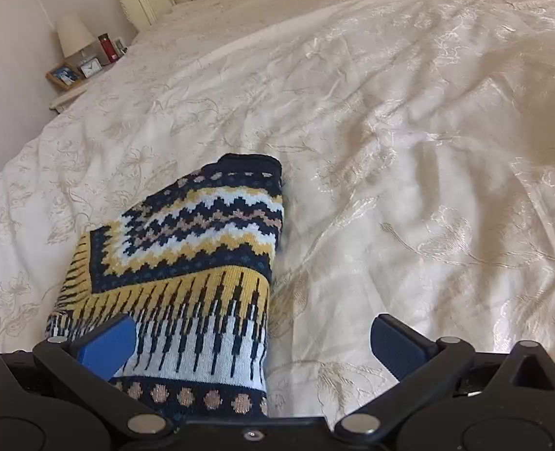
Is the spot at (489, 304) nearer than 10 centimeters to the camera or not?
No.

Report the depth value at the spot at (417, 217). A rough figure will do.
28 centimeters.

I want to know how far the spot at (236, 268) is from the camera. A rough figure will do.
25 centimeters.

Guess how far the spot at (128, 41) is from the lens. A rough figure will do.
176 centimeters.

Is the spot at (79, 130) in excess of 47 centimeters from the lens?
Yes.

